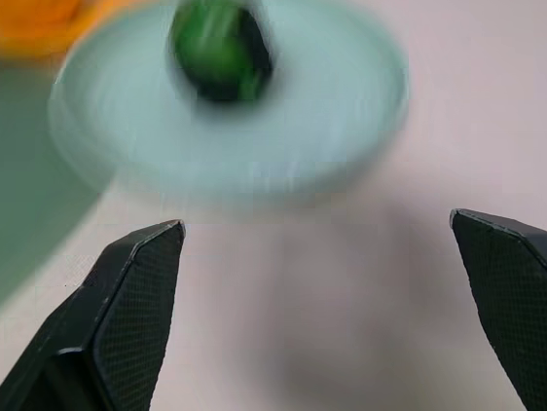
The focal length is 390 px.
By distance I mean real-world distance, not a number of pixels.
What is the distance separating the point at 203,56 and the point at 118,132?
0.208 feet

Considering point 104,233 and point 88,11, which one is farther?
point 88,11

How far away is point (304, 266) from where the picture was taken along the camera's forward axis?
0.163 metres

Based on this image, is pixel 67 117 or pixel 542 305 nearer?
pixel 542 305

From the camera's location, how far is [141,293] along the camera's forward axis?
0.073 m

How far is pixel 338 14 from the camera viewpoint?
275 mm

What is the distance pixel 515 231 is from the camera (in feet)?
0.254

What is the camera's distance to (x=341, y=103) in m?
0.220

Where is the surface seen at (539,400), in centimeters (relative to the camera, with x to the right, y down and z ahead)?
(4.8, 3.5, 6.8)

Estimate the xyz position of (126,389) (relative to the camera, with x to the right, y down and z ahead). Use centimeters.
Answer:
(-2.5, 3.1, 6.5)

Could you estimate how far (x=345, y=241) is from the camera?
0.557 feet

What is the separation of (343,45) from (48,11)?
0.197 metres

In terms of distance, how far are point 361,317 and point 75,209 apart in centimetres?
14.8

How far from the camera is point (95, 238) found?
0.604 feet

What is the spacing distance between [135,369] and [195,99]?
0.181m

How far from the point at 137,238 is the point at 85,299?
0.019 meters

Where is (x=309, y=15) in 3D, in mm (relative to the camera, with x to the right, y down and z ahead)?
(25, -128, 257)

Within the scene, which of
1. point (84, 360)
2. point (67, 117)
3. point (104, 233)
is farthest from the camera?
point (67, 117)

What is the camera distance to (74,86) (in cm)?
22.0

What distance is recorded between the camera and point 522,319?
0.239 ft

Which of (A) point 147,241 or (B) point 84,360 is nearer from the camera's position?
(B) point 84,360

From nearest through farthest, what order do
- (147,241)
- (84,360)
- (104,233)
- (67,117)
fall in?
(84,360)
(147,241)
(104,233)
(67,117)

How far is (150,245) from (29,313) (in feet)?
0.403
